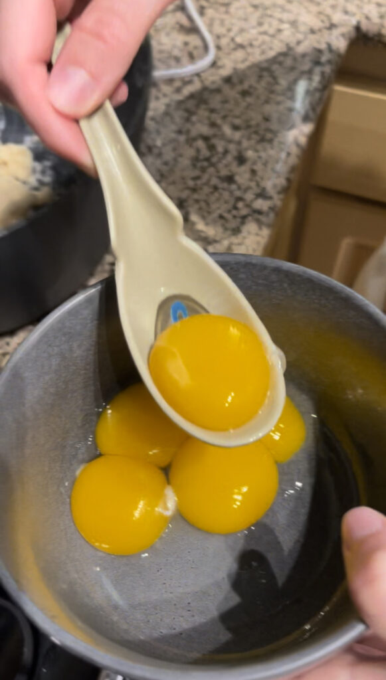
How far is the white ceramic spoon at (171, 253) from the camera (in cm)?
18.5
